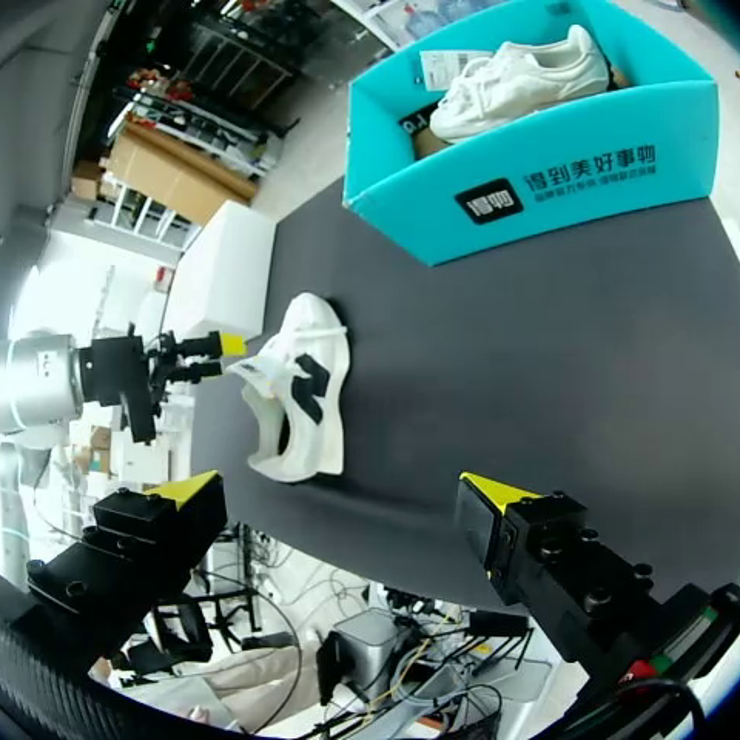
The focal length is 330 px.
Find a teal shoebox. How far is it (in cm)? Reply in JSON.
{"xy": [551, 170], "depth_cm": 20.3}
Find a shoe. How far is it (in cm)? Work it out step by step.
Pixel: (295, 378)
Endpoints: (244, 387), (341, 387)
Size in pixels = 341 - 244 = 97 px
Actual size: about 13.9 cm
Depth = focal length * actual size / size in pixels = 330 * 13.9 / 97 = 47.3 cm
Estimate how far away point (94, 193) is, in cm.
323.2
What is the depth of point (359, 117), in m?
0.35
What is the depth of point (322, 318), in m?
0.47
